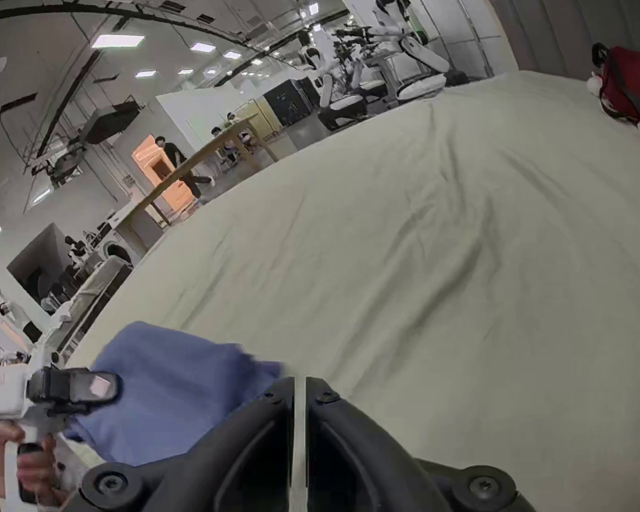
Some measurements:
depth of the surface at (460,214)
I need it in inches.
Somewhere near 10.5 in.
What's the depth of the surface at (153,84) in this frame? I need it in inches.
Close to 228.9 in.
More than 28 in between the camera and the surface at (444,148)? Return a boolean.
false
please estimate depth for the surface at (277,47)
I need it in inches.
About 246.1 in from the camera.
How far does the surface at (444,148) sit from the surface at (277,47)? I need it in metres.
I get 8.648 m.
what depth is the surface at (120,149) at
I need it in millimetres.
5988 mm or so.
